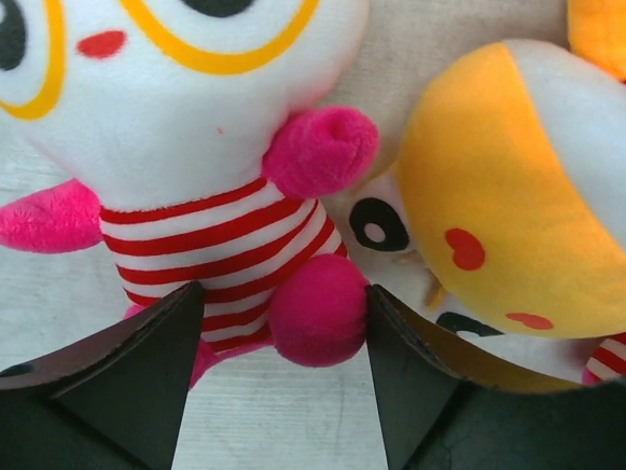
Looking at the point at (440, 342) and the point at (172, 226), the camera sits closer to the point at (440, 342).
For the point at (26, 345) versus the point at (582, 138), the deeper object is the point at (26, 345).
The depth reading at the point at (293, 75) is 108 mm.
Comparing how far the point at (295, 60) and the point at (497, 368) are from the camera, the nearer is the point at (497, 368).
